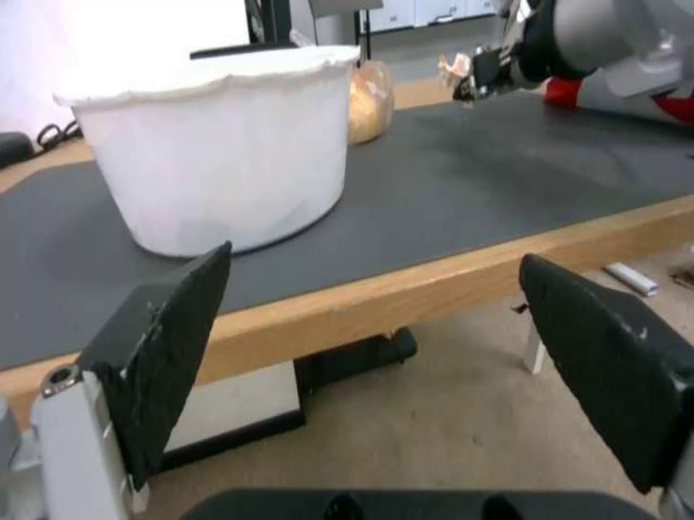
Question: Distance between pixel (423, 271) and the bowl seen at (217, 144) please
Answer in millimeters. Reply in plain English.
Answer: A string stretched from pixel (423, 271) to the bowl seen at (217, 144) would measure 136 millimeters.

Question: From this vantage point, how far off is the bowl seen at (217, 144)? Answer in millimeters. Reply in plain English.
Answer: In camera coordinates, the bowl seen at (217, 144) has a depth of 206 millimeters.

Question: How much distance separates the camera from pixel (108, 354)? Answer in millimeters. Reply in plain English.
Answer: The camera's distance to pixel (108, 354) comes out to 72 millimeters.

